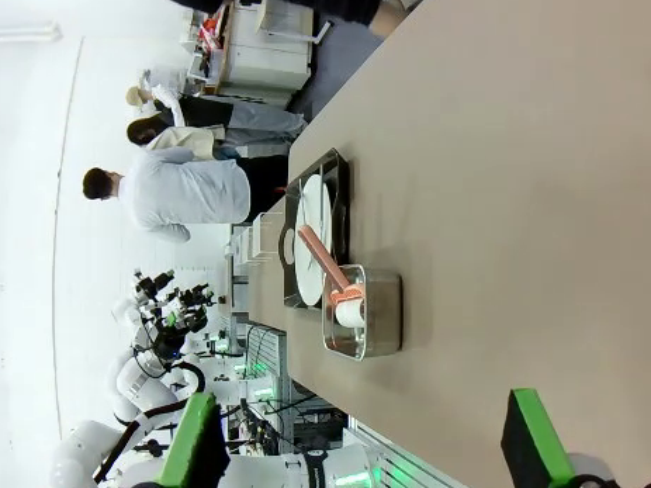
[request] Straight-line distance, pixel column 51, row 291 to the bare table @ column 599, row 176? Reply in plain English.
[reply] The bare table @ column 599, row 176 lies at a distance from pixel column 51, row 291 of about 4.90 meters.
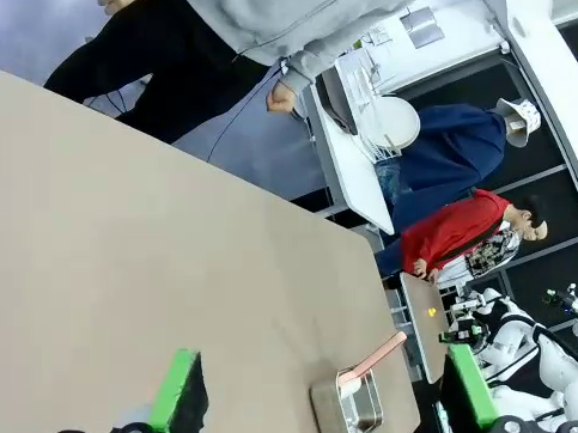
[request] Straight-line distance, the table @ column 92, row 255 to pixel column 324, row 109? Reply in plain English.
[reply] Pixel column 324, row 109 lies at a distance from the table @ column 92, row 255 of about 1.19 meters.
